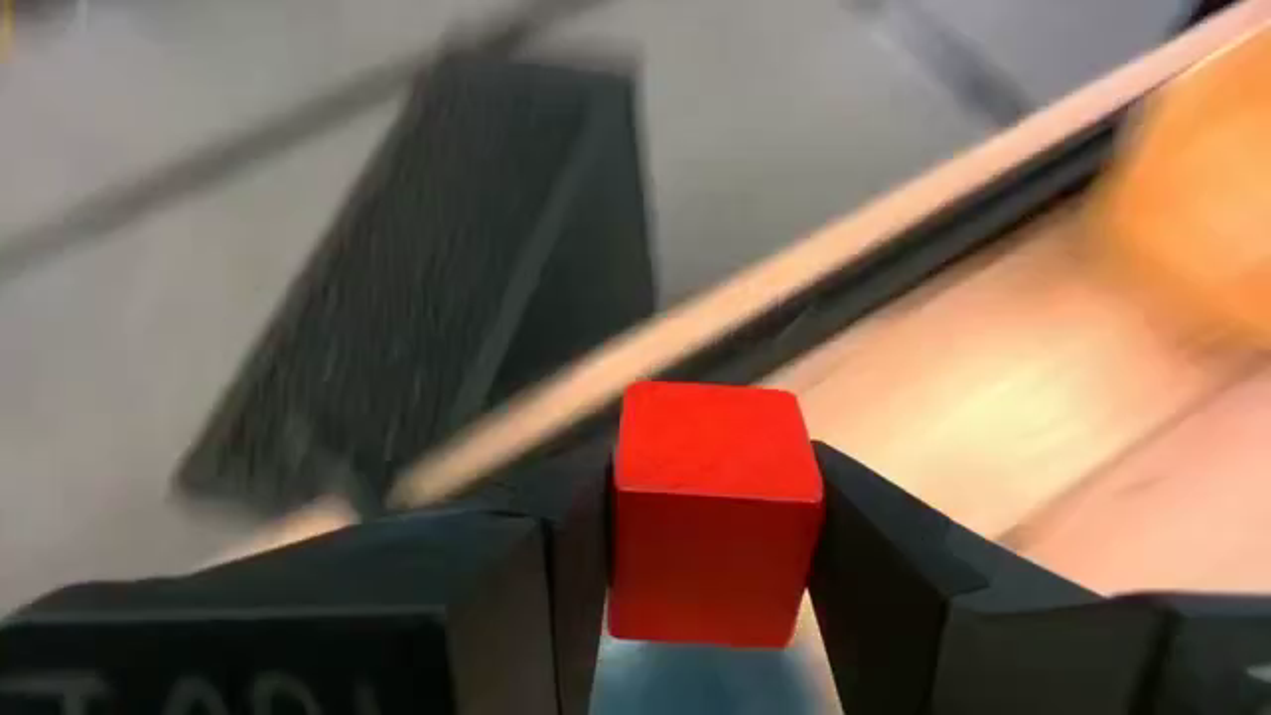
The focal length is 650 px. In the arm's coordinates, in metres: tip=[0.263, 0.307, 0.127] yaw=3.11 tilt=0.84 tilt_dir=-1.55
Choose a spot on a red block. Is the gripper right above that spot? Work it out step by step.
Red block: pixel (717, 477)
Where the gripper would land: (701, 476)
Offset right in the picture ≈ 0.001 m
Offset up in the picture ≈ -0.006 m
Picture right, in the arm's axes = (cos(yaw), sin(yaw)) = (cos(3.11), sin(3.11)) = (-1.000, 0.032)
Picture up, in the arm's axes = (-sin(yaw), cos(yaw)) = (-0.032, -1.000)
Move = offset right · picture right + offset up · picture up = 0.001 · (-1.000, 0.032) + (-0.006) · (-0.032, -1.000) = (-0.001, 0.006) m
Target = tip + move = (0.263, 0.307) + (-0.001, 0.006) = (0.262, 0.313) m
Distance to move = √((-0.001)² + 0.006²) = 0.006 m
Lined up (within 0.02 m)? 0.006 < 0.02, so yes
